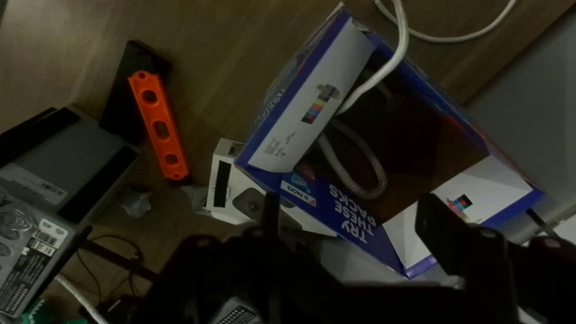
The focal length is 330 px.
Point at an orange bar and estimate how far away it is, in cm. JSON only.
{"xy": [146, 86], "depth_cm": 48.4}
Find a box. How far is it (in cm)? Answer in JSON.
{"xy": [477, 170], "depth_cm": 37.2}
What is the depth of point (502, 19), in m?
0.449
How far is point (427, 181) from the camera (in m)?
0.443
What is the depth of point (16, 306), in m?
0.469
